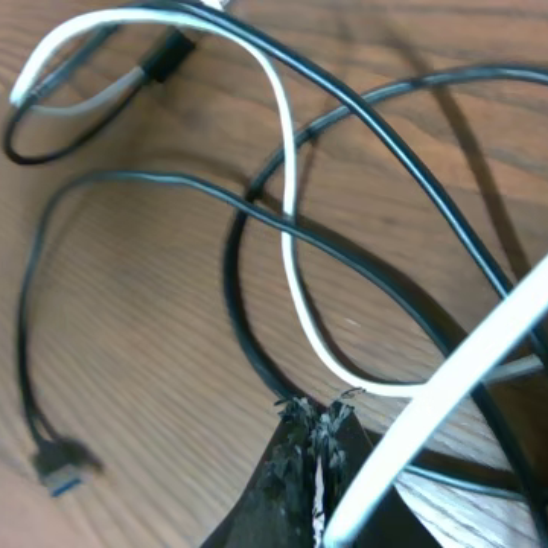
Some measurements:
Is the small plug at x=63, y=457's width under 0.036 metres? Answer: yes
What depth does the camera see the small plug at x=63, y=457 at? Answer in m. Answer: 0.221 metres
